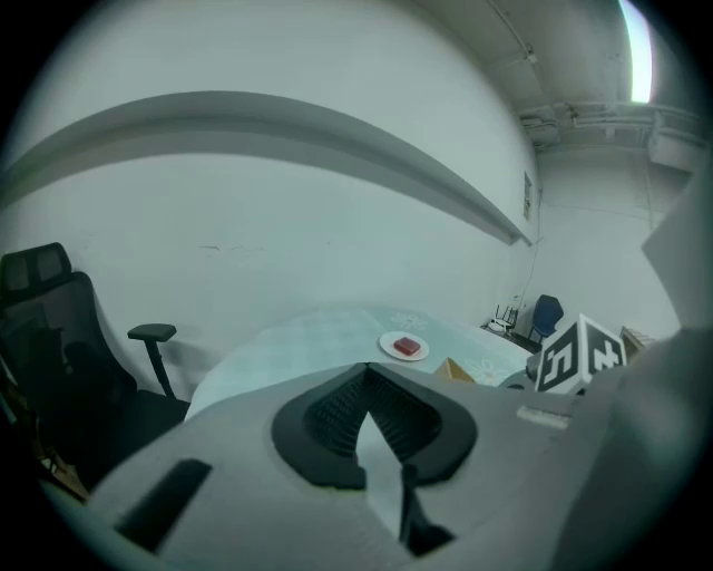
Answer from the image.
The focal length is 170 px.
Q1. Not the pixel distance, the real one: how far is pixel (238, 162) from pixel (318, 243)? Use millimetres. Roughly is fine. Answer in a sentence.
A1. The actual distance between pixel (238, 162) and pixel (318, 243) is close to 446 mm.

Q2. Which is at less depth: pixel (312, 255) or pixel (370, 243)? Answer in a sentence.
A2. Measured from the camera, the closer of pixel (312, 255) and pixel (370, 243) is pixel (312, 255).

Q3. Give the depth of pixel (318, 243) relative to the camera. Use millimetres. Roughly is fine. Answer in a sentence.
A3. The depth of pixel (318, 243) is 674 mm.

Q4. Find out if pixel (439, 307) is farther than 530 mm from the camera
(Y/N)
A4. Y

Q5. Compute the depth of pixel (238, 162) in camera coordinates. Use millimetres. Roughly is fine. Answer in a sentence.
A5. From where the picture was taken, pixel (238, 162) is about 459 mm away.

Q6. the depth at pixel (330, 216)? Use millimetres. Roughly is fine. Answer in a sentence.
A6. The distance between the lens and pixel (330, 216) is 671 mm.

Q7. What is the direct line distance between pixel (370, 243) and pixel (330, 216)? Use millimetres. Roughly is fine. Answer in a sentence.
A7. The distance separating pixel (370, 243) and pixel (330, 216) is roughly 227 mm.

